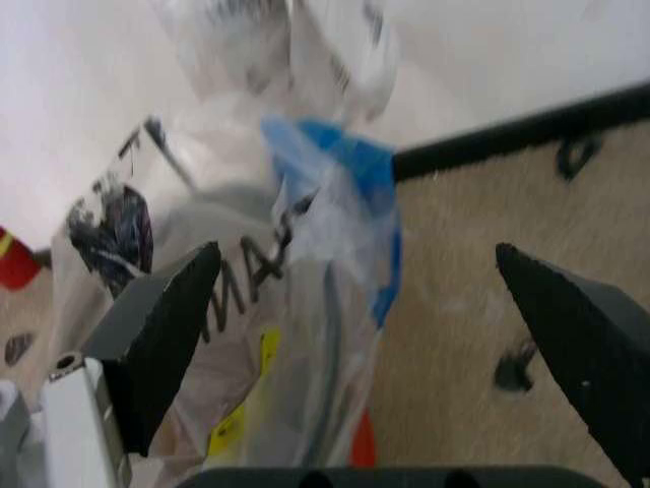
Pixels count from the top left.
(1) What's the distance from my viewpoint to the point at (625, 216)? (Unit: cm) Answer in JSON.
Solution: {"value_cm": 42.3}
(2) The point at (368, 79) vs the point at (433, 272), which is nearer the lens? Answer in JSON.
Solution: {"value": "point at (368, 79)"}
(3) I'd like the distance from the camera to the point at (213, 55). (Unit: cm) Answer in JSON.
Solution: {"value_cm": 37.0}
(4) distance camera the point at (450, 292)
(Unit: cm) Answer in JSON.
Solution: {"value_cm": 45.8}
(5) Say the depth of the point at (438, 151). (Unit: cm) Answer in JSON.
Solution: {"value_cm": 53.3}
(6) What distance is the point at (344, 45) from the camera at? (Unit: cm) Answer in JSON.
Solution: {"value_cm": 32.1}
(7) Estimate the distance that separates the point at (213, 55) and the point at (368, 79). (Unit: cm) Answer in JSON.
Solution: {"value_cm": 17.5}
